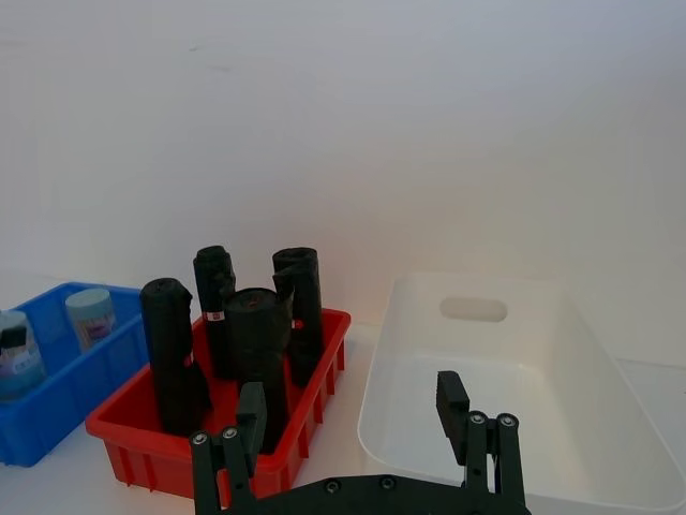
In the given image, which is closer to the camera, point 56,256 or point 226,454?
point 226,454

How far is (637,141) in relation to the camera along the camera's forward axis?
44.8cm

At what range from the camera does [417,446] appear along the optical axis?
41.6 centimetres

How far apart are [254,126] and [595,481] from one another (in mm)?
536

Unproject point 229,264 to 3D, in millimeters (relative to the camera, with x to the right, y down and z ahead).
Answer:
(-123, 7, 469)

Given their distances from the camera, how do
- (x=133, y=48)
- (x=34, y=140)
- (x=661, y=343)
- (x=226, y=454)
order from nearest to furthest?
(x=226, y=454), (x=661, y=343), (x=133, y=48), (x=34, y=140)

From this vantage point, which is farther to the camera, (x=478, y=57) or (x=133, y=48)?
(x=133, y=48)

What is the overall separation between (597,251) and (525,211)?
97 millimetres

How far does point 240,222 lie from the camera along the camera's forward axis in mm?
625

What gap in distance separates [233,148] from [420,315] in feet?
1.11

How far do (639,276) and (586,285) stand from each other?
0.185 feet

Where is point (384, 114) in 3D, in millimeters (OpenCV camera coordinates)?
(53, -175, 513)

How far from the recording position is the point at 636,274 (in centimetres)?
49.9

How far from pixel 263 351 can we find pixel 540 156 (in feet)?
1.23

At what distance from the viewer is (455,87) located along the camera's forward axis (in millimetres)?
480

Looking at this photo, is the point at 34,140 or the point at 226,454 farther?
the point at 34,140

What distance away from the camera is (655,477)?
274 millimetres

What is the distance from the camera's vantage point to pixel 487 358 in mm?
527

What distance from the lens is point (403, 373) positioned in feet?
1.68

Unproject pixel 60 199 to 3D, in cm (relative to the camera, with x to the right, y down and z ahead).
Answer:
(-46.9, -9.9, 70.0)

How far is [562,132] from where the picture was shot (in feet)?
1.53

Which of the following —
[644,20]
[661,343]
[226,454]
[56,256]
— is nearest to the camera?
[226,454]

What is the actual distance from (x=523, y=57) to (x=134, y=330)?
539mm
